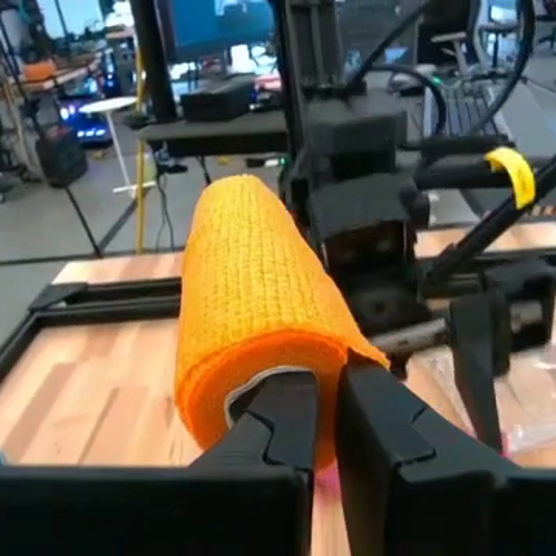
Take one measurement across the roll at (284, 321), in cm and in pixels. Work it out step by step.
True size ≈ 4.0 cm
Endpoints: (179, 314), (355, 327)
Apparent size = sqrt((355 - 179)^2 + (327 - 314)^2) = 176 px
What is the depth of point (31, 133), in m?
4.039
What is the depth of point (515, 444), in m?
0.413
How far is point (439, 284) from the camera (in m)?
0.607
